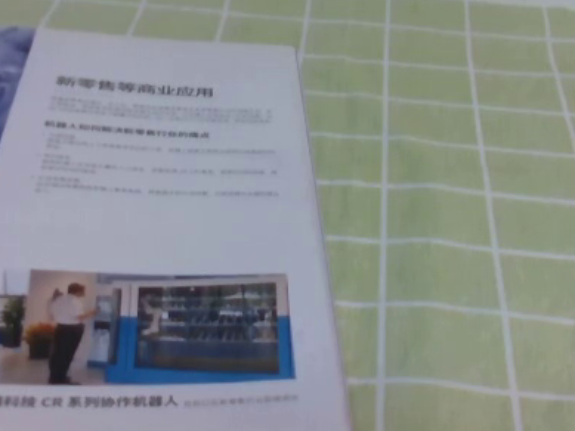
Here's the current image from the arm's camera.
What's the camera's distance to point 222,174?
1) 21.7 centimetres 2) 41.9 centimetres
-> 2
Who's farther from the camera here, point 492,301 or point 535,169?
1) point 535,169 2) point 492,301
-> 1
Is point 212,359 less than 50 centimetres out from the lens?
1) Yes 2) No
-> 1
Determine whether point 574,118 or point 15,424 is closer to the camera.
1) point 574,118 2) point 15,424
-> 2
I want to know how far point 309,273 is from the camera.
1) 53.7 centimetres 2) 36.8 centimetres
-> 2
